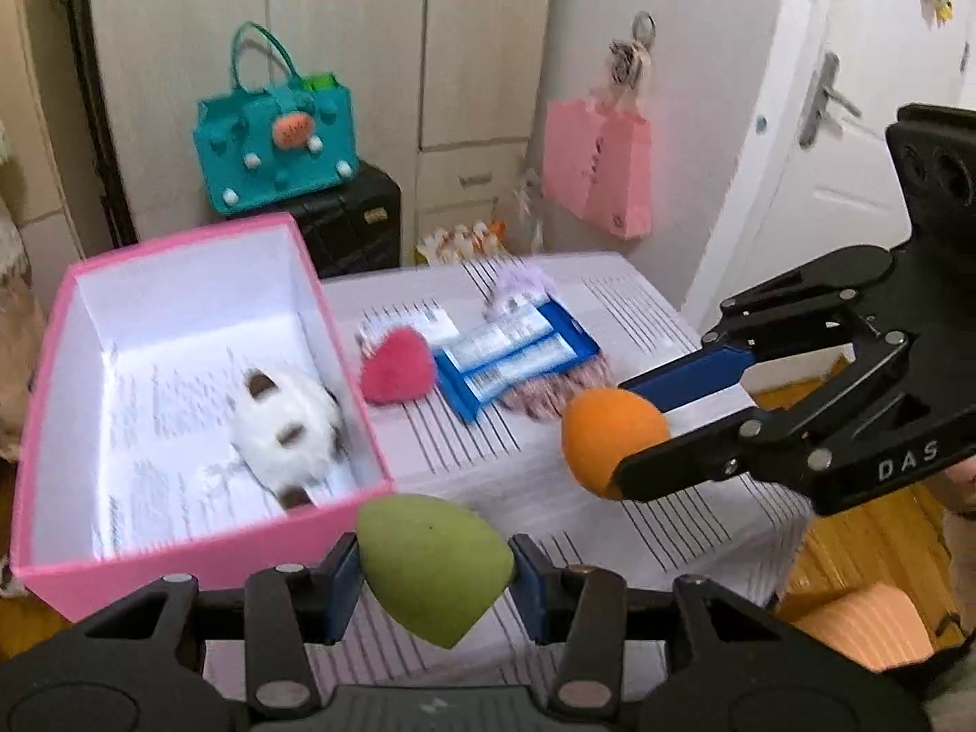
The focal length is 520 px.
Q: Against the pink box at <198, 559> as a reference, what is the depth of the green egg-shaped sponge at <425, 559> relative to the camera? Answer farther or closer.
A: Closer
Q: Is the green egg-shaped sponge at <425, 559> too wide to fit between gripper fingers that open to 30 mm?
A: Yep
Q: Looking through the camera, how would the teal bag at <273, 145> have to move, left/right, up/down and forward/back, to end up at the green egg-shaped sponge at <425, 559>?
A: Right by 272 mm, down by 528 mm, back by 653 mm
